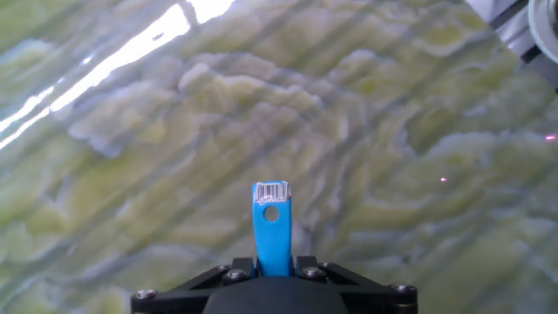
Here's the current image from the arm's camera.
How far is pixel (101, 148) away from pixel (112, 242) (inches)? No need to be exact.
3 in
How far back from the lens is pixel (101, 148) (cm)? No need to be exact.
32 cm
